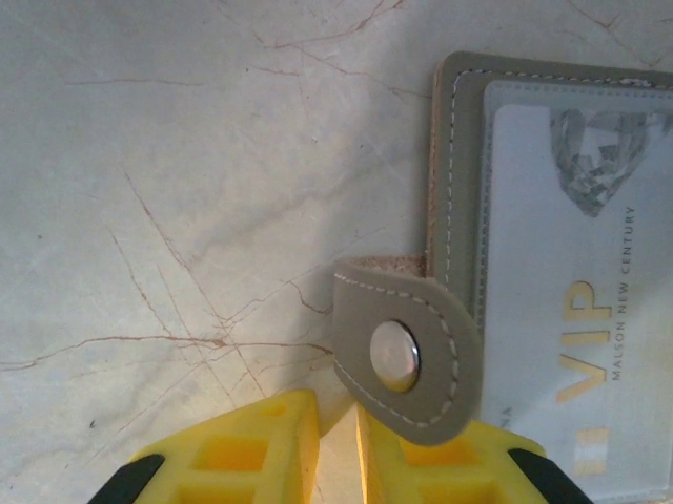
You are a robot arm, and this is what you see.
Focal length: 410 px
Point (133, 87) appears at a camera distance of eight centimetres.
The segment joining point (441, 245) and the table at (158, 158) has a length of six centimetres.
A string stretched from point (176, 292) to point (205, 45) would measure five centimetres.
From where the picture was taken, point (109, 180) is about eight centimetres away.
